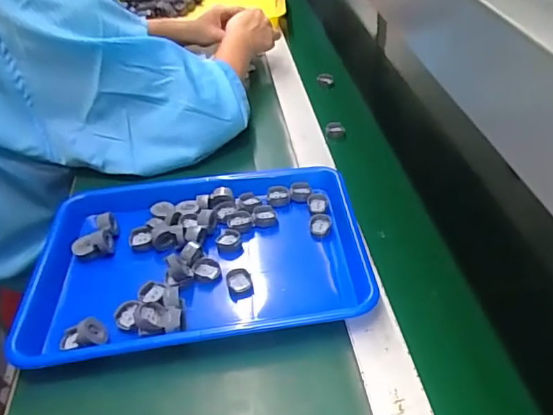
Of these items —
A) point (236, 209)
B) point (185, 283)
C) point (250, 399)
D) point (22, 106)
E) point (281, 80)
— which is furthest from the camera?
point (281, 80)

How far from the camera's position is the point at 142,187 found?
619 mm

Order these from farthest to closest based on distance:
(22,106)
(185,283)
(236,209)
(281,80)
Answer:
(281,80), (22,106), (236,209), (185,283)

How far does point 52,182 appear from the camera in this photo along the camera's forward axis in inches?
28.28

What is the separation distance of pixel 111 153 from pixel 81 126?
4.7 centimetres

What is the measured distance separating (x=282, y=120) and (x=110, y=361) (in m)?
0.50

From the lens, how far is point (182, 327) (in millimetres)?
438

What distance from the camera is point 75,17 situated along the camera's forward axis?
24.54 inches

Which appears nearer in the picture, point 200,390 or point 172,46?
point 200,390

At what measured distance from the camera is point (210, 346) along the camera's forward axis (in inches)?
17.72

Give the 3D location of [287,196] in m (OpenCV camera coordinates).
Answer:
(0.016, -0.013, 0.599)

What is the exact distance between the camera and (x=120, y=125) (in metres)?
0.68

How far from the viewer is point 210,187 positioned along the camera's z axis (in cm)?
61.3

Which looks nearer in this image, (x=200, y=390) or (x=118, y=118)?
(x=200, y=390)

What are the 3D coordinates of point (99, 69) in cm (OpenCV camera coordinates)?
(-20.8, -16.4, 64.1)

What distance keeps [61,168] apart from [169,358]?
374mm

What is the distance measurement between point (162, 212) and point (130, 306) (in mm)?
148

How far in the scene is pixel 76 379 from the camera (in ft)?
1.45

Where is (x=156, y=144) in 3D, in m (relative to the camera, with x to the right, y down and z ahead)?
(-0.156, -0.082, 0.685)

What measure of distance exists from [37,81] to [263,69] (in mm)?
412

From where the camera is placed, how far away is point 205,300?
511 mm

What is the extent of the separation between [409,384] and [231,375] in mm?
160

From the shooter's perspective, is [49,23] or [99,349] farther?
[49,23]
